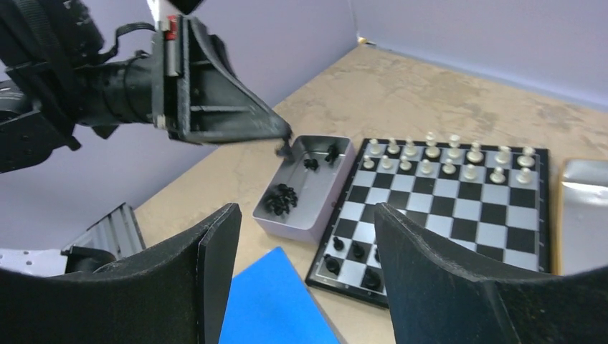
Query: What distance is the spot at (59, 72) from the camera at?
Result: 25 cm
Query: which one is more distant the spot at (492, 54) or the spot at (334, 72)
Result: the spot at (334, 72)
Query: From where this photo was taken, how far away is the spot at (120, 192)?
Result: 69 cm
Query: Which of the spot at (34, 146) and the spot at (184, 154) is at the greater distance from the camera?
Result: the spot at (184, 154)
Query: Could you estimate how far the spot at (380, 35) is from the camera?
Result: 79 cm
